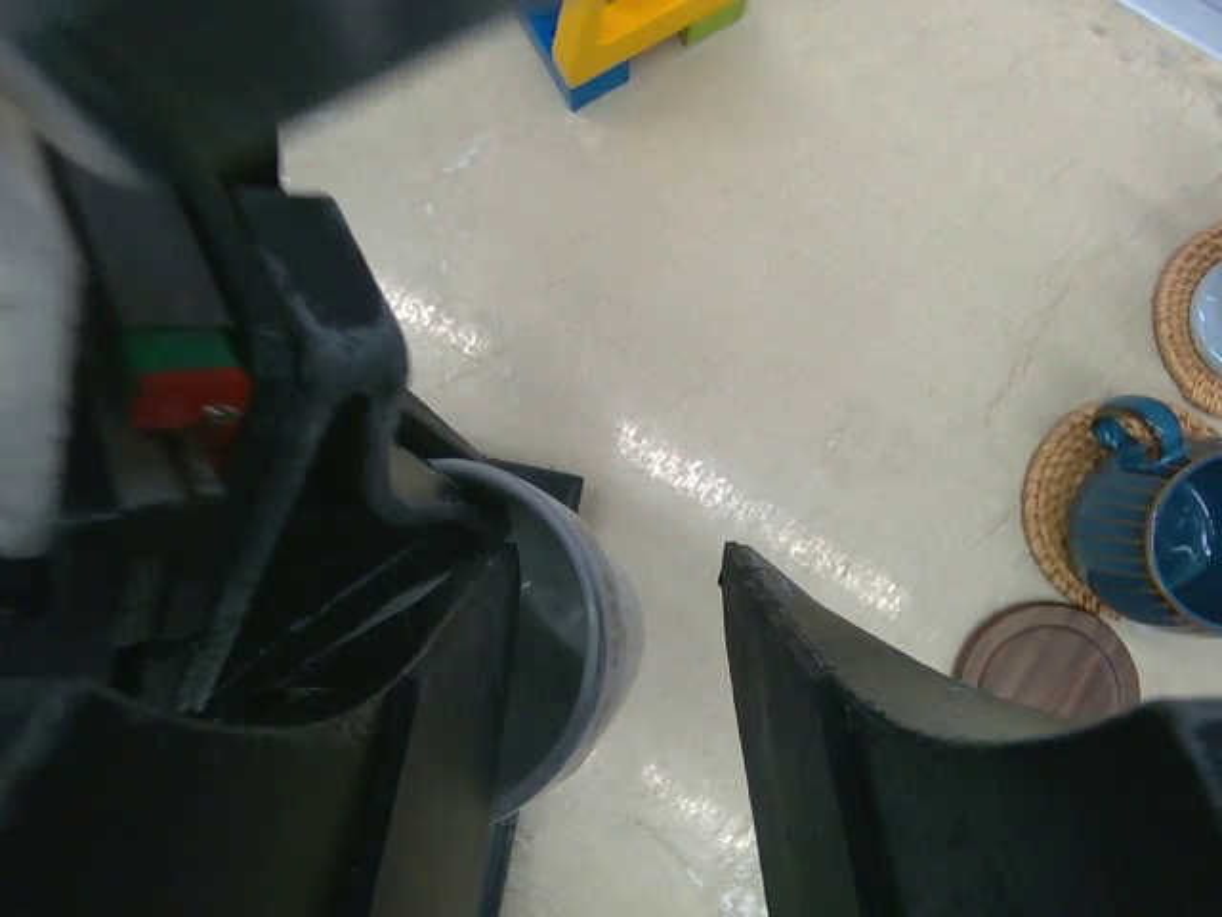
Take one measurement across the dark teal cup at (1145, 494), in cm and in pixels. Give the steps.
Real span ≈ 9.3 cm
Edges: (1145, 398), (1145, 621)
Span in the image = 621 - 398 = 223 px
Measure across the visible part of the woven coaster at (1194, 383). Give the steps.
Real span ≈ 7.7 cm
Edges: (1187, 241), (1187, 400)
Span in the image = 400 - 241 = 159 px
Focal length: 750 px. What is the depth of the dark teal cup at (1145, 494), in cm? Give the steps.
Depth = focal length * real span / span in the image = 750 * 9.3 / 223 = 31.3 cm
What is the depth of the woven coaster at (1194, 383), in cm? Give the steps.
Depth = focal length * real span / span in the image = 750 * 7.7 / 159 = 36.3 cm
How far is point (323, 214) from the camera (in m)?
0.067
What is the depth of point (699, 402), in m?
0.359
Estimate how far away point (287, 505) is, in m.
0.072
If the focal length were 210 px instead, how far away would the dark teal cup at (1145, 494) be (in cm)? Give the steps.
Depth = focal length * real span / span in the image = 210 * 9.3 / 223 = 8.8 cm
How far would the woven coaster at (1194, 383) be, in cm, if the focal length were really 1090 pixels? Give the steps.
Depth = focal length * real span / span in the image = 1090 * 7.7 / 159 = 52.8 cm
